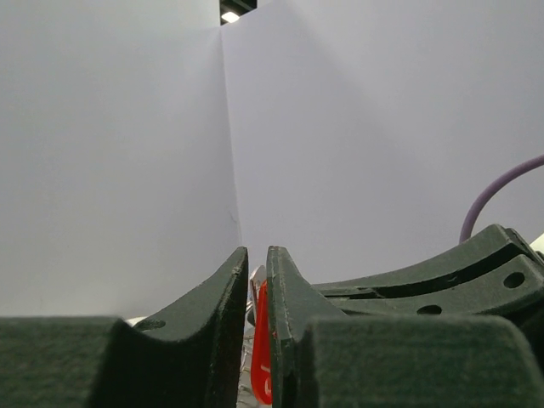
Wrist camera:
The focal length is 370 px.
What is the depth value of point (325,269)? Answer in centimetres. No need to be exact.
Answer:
That's 90 centimetres.
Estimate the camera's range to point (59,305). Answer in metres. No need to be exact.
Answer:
Its depth is about 0.62 metres.
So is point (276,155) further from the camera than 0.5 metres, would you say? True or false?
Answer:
true
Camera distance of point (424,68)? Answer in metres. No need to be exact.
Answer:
Around 0.74 metres.
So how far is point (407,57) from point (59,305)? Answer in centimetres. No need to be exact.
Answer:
Roughly 81 centimetres in a straight line.
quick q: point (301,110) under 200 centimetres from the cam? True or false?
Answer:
true
